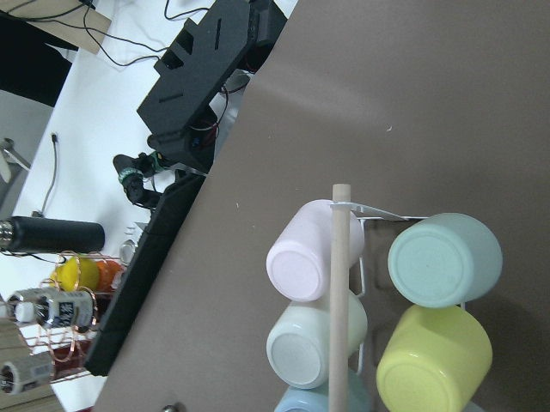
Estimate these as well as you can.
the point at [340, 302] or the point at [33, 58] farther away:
The point at [33, 58]
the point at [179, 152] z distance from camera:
609 millimetres
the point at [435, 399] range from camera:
260 millimetres
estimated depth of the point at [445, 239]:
264 millimetres
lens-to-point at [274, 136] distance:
547 millimetres
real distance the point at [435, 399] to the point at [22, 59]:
1436 millimetres
